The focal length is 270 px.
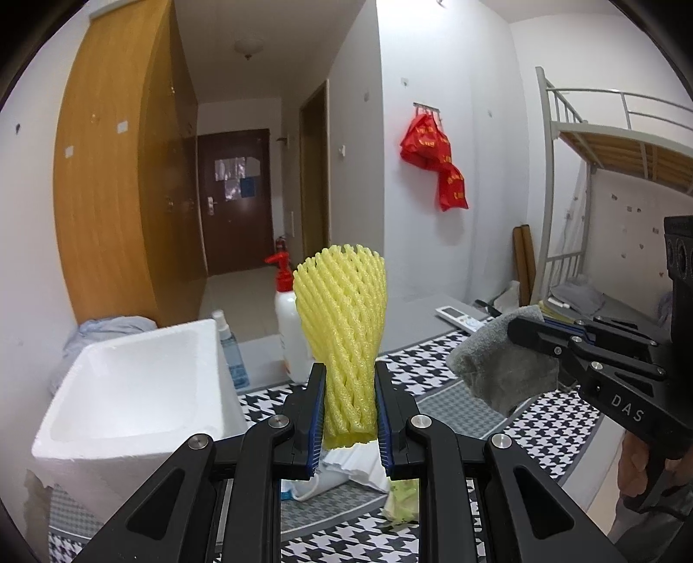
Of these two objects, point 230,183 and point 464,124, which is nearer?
point 464,124

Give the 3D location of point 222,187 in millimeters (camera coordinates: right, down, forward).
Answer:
(-1722, -1553, 3127)

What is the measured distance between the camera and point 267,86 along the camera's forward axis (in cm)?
247.4

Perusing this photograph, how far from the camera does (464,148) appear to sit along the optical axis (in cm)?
144.7

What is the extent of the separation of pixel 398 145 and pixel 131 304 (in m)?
1.667

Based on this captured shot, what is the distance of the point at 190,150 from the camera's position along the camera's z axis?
236.4 cm

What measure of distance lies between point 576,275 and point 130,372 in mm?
2527

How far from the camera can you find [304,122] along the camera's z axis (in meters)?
2.294

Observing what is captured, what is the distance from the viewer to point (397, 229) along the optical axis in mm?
1452

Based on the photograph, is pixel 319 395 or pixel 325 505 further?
pixel 325 505

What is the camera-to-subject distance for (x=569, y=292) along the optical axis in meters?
1.218

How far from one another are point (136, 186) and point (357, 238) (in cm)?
137.8

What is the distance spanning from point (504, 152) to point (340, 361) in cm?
230.2

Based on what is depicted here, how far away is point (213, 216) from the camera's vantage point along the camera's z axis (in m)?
3.214

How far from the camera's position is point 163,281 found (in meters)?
1.304

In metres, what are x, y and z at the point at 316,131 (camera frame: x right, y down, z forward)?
(-0.331, -1.768, 2.355)

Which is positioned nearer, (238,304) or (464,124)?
(464,124)
